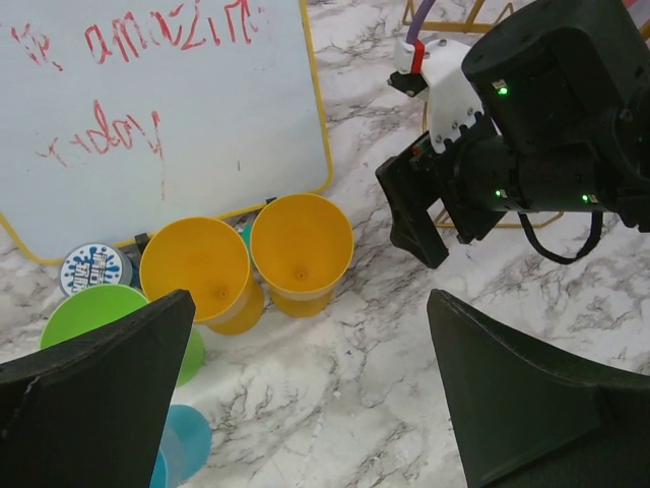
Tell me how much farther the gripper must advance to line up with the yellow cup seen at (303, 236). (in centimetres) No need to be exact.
17 centimetres along the approach axis.
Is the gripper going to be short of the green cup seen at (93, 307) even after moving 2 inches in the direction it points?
Yes
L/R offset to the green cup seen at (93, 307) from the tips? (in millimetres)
Around 173 millimetres left.
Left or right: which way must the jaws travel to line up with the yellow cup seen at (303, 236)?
Left, that's it.
